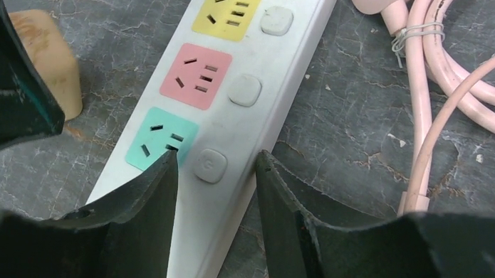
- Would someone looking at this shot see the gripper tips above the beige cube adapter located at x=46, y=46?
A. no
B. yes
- A
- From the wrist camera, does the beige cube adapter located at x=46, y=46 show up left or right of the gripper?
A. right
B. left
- B
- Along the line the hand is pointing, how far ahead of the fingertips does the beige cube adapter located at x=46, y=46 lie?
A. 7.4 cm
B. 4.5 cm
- A
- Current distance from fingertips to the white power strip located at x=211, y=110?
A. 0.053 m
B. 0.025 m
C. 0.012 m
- B
